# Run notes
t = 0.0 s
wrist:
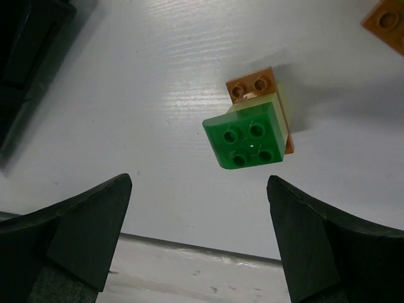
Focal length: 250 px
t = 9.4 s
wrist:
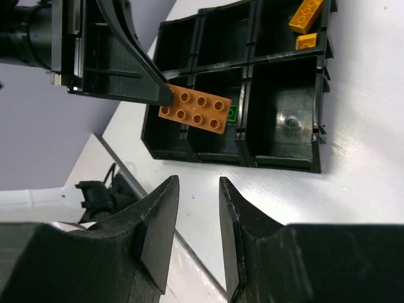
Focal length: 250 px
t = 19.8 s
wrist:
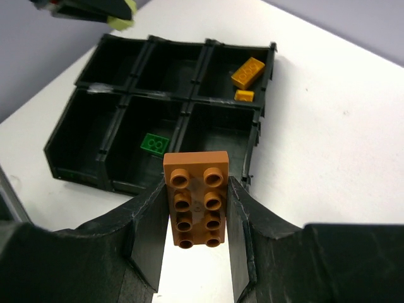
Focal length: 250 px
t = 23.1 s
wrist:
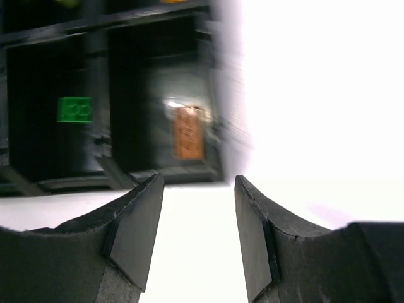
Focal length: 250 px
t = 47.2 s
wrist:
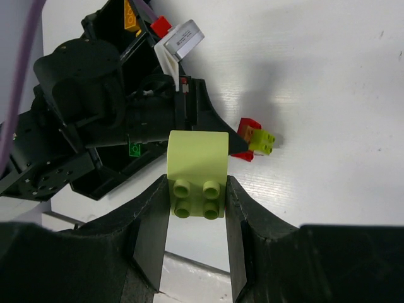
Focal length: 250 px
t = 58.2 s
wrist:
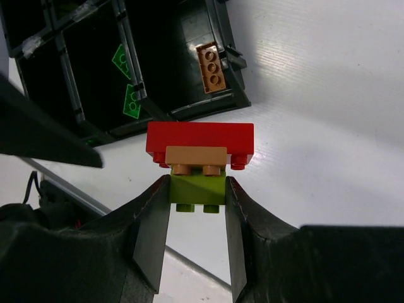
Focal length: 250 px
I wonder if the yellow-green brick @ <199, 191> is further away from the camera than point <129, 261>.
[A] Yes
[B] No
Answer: A
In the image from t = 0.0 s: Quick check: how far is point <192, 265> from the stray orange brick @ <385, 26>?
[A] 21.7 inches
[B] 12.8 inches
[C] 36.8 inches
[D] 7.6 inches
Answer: B
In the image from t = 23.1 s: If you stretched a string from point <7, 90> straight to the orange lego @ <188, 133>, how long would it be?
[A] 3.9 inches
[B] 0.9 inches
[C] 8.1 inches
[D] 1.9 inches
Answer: C
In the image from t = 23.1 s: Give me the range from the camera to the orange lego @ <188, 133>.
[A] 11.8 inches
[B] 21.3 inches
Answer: A
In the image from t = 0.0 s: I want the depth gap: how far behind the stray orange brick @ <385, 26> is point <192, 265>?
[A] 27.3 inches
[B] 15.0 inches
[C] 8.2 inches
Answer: C
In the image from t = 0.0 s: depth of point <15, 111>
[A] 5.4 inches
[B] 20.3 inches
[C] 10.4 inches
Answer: C
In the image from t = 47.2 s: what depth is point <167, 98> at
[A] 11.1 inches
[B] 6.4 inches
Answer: A
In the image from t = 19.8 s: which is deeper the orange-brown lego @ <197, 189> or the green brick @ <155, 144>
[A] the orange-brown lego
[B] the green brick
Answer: B
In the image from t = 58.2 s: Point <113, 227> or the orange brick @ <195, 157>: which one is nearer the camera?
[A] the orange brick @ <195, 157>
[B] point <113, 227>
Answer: B
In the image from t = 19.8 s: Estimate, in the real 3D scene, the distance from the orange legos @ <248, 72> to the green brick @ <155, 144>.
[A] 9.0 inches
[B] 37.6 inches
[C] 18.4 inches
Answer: A
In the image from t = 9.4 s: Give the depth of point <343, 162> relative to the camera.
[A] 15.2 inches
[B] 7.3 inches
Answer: A
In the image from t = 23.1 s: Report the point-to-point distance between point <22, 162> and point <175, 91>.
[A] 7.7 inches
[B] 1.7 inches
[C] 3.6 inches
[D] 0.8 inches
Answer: A
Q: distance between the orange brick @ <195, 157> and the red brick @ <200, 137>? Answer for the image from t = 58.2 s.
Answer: 0.8 inches
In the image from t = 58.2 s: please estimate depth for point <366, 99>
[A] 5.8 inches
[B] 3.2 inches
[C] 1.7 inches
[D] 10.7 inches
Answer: D
